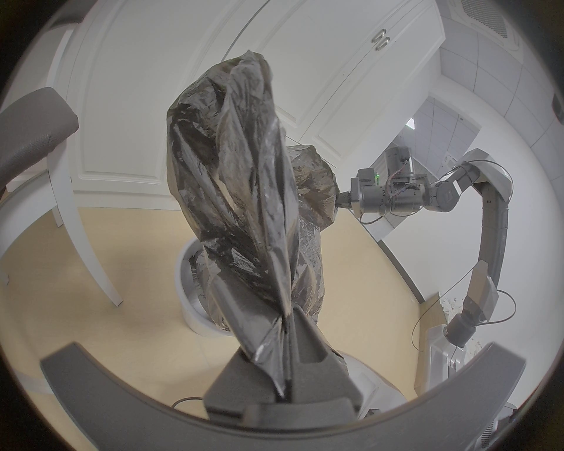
Between the spot at 395,283 and the spot at 164,227, which is further from where the shot was taken? Reply in plain English. Between the spot at 164,227 and the spot at 395,283, the more distant from the lens is the spot at 395,283.
Between the spot at 364,267 and the spot at 282,95, which is further from where the shot was taken? Reply in plain English. Between the spot at 282,95 and the spot at 364,267, the more distant from the lens is the spot at 364,267.
Between the spot at 330,125 and the spot at 156,264, which is further from where the shot was taken? Reply in plain English. Between the spot at 156,264 and the spot at 330,125, the more distant from the lens is the spot at 330,125.
How far back from the lens is the spot at 301,124 in inches? Reply in plain English. From where the picture was taken, the spot at 301,124 is about 20.6 inches away.
